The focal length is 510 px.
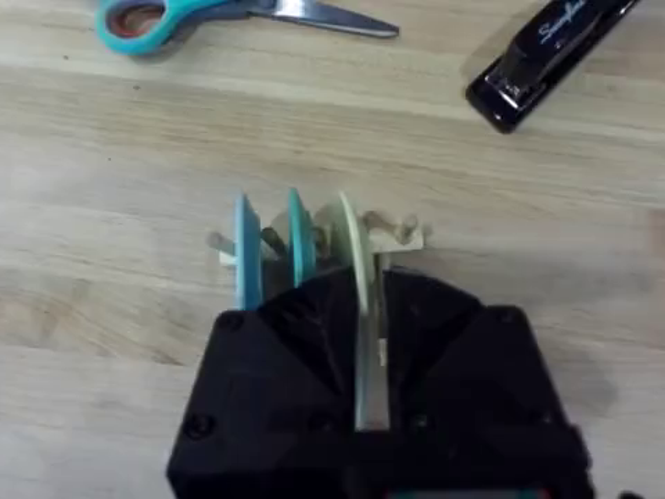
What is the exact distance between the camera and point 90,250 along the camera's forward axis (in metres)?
0.34

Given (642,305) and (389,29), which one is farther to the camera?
(389,29)

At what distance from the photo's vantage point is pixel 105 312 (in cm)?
33.0

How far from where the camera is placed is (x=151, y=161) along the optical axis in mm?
343

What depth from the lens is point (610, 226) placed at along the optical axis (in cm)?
32.2

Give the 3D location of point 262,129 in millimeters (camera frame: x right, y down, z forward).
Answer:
(-46, -80, 342)

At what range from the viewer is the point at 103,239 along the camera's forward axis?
33.7 cm

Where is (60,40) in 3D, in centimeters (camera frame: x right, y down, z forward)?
(-18.6, -14.3, 35.8)

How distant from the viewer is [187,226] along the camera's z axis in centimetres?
33.5

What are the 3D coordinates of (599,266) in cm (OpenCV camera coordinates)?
(17.3, 1.1, 31.8)

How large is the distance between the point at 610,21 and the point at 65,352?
41.5 centimetres

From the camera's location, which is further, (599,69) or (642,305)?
(599,69)

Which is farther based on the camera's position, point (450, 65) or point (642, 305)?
point (450, 65)

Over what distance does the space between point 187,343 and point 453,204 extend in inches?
7.54

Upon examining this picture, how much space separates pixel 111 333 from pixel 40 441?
7.5 centimetres

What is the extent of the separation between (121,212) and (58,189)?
0.04 metres

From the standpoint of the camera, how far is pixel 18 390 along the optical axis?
1.071 ft

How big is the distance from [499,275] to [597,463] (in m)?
0.13

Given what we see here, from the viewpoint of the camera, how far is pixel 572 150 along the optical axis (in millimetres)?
330

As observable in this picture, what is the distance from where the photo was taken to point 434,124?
0.34 m

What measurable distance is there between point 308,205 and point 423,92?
0.11m
